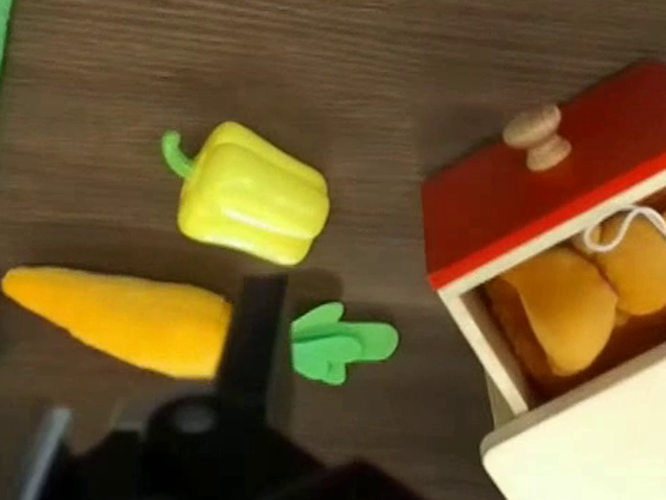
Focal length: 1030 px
### Which is at a greater distance from the camera, the orange-yellow doll seen at (565, 307) or the orange-yellow carrot seen at (120, 314)? Return JSON.
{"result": "orange-yellow carrot"}

### what depth is the yellow pepper seen at (255, 190) at
(Unit: m) Return JSON.
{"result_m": 0.433}

### Roughly how much farther back than pixel (618, 333) is pixel (373, 409)? (Unit: m) Return JSON.
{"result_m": 0.140}

### Does the open drawer seen at (579, 165) fall at a range of less than 0.8 m from the camera? Return JSON.
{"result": true}

